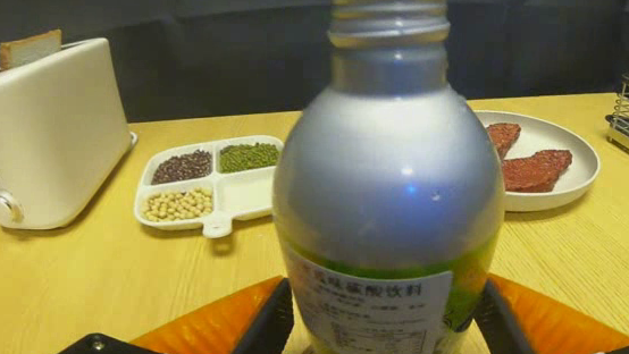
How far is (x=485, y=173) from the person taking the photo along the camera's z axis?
0.250ft

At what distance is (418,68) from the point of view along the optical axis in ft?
0.242

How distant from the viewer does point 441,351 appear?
99 millimetres

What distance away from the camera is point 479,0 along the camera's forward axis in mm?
522

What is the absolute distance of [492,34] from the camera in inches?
21.85

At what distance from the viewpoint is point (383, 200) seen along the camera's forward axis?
0.236 ft

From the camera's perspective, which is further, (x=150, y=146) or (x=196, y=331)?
(x=150, y=146)

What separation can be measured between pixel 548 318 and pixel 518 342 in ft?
0.063

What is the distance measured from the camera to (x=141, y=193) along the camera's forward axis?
30.1 centimetres

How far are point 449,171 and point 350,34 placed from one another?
0.129 ft

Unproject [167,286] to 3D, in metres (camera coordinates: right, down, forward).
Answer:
(-0.101, 0.085, 0.227)

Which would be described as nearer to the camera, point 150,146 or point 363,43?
point 363,43

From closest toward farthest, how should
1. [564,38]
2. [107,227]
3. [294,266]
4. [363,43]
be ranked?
[363,43]
[294,266]
[107,227]
[564,38]

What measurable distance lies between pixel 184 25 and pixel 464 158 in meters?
0.546

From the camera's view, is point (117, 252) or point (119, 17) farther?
point (119, 17)

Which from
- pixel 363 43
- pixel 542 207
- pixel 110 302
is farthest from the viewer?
pixel 542 207

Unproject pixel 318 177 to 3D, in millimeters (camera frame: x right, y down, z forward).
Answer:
(1, 0, 79)

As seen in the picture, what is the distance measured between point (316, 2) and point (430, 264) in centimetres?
53.6

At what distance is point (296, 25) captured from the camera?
1.701 ft

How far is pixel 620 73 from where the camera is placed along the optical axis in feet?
2.013

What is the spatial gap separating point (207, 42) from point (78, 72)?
0.878ft

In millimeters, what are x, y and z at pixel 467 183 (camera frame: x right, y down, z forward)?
(32, 2, 73)

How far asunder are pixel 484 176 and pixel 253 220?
0.231 metres
